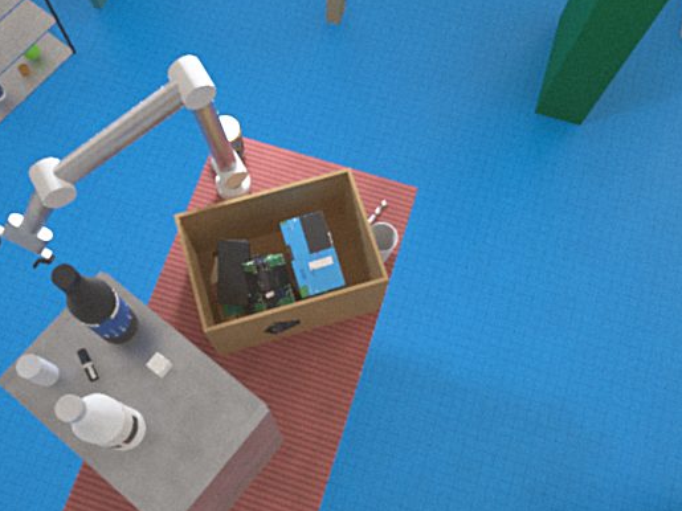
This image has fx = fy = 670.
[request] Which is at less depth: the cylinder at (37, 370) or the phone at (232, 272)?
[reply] the cylinder
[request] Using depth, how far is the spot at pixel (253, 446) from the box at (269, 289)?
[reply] 0.39 m
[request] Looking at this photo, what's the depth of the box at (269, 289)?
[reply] 1.38 m
